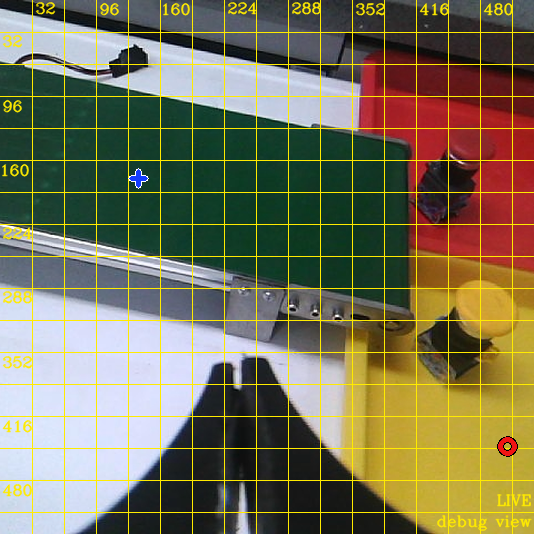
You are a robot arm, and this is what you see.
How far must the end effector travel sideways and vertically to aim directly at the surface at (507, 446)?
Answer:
Right 17.1cm, then down 17.1cm.
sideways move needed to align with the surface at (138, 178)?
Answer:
Left 7.1cm.
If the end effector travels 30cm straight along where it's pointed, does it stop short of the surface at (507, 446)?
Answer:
No.
